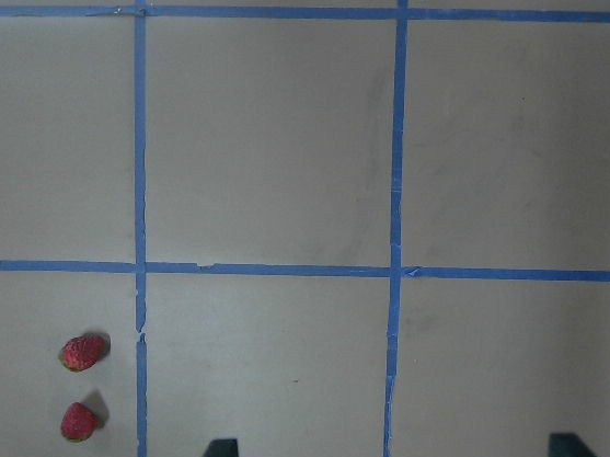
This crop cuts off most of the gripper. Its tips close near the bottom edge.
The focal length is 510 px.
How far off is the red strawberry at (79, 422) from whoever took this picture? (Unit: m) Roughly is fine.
0.47
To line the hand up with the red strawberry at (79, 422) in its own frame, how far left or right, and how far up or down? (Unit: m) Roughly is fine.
0.27 left, 0.12 down
